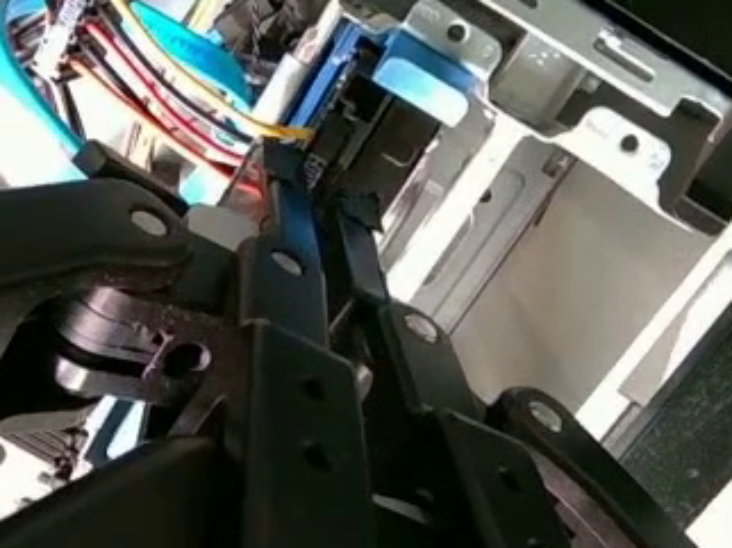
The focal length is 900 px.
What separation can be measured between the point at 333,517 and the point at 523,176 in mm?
267

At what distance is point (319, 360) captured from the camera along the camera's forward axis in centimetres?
9.8

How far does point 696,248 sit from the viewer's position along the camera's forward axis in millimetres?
170

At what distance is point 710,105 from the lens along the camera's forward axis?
156mm

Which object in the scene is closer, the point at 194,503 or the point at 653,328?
the point at 194,503

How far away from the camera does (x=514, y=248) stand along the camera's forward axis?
0.34m

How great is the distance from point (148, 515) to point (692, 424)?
0.12 m

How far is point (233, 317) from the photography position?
0.11m

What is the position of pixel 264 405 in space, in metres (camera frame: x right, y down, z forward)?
(-0.010, 0.013, 0.086)

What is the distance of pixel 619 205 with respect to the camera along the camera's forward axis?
246mm

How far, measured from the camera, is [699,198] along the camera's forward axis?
161 millimetres

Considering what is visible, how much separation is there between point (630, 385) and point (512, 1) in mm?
72

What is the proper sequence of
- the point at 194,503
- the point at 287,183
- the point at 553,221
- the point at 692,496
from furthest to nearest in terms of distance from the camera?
the point at 553,221, the point at 692,496, the point at 287,183, the point at 194,503

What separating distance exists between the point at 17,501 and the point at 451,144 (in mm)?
264

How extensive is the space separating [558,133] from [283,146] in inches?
1.96

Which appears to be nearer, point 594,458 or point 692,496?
point 594,458

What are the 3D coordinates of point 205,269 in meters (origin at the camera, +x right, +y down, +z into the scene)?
(-0.021, -0.001, 0.117)

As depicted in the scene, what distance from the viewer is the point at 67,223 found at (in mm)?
99

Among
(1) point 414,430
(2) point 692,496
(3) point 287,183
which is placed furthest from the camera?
(2) point 692,496

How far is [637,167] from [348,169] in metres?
0.05

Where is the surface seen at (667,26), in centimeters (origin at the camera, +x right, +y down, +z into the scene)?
(4.6, -3.8, 14.6)

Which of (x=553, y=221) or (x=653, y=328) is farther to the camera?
(x=553, y=221)

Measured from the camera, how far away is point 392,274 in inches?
7.00
